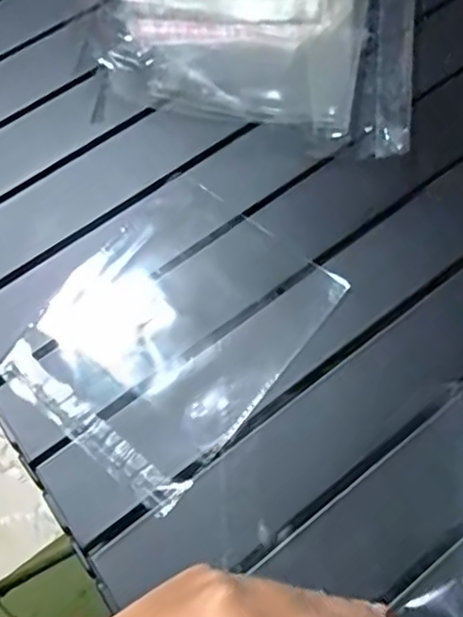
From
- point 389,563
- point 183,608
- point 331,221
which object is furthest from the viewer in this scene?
point 331,221

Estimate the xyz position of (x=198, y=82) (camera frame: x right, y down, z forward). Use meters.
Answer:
(-0.024, -0.170, 0.465)

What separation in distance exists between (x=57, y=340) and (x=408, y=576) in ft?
0.812

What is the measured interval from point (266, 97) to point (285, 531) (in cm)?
30.1

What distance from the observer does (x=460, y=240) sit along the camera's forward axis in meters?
0.403

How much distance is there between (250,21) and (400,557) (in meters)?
0.396

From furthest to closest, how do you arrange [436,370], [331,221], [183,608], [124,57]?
[124,57] > [331,221] > [436,370] > [183,608]

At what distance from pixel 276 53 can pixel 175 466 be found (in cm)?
31.3

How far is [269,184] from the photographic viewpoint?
427mm

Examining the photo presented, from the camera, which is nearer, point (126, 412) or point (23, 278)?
point (126, 412)

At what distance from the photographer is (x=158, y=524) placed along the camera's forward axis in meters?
0.350

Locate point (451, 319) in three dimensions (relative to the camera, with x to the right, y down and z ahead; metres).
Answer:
(0.138, 0.007, 0.380)

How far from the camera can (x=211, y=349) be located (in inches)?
15.34

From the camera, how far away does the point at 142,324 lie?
0.399 metres

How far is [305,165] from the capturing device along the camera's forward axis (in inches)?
16.99

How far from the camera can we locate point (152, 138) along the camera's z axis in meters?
0.454

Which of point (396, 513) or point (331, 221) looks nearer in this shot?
point (396, 513)

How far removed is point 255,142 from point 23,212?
0.169m

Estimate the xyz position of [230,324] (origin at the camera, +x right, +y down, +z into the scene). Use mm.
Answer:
(0, 10, 394)

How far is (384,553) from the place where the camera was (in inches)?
13.24

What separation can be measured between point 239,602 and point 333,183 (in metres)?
0.275

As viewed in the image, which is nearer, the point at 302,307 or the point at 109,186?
the point at 302,307
